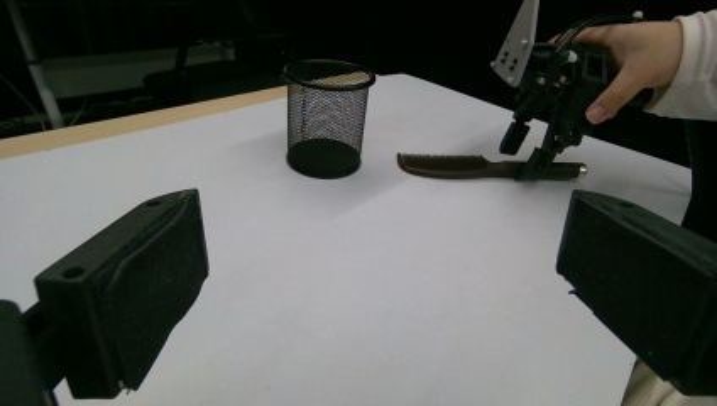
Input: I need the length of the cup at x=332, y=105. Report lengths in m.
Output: approx. 0.128 meters
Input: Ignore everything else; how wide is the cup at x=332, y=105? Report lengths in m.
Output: approx. 0.075 meters
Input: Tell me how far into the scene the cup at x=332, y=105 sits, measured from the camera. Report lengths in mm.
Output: approx. 337 millimeters
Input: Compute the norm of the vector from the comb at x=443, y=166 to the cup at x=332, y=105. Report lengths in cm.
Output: approx. 14.9 centimeters
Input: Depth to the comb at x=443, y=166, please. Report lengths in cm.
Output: approx. 41.2 centimeters
